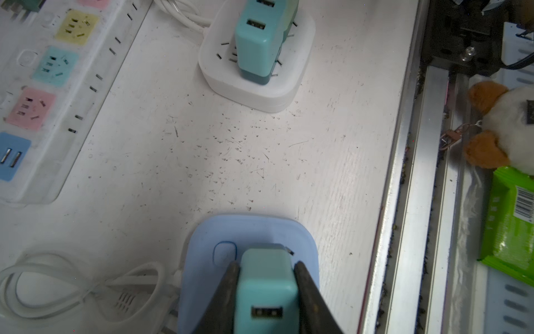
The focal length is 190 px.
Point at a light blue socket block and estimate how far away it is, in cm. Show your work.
Pixel: (58, 60)
Edges: (47, 83), (63, 50)
Size in the image = sqrt((63 - 47)**2 + (83 - 50)**2) = 37 px
Actual size ~ 3.3 cm
Depth = focal length * actual size / size in the image = 190 * 3.3 / 37 = 16.9 cm
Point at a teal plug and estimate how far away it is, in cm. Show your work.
Pixel: (267, 289)
Edges: (236, 289), (298, 289)
Size in the image = 298 - 236 = 62 px
Actual size ~ 2.4 cm
Depth = focal length * actual size / size in the image = 190 * 2.4 / 62 = 7.4 cm
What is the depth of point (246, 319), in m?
0.074
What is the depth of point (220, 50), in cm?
17.4
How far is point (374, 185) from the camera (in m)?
0.175
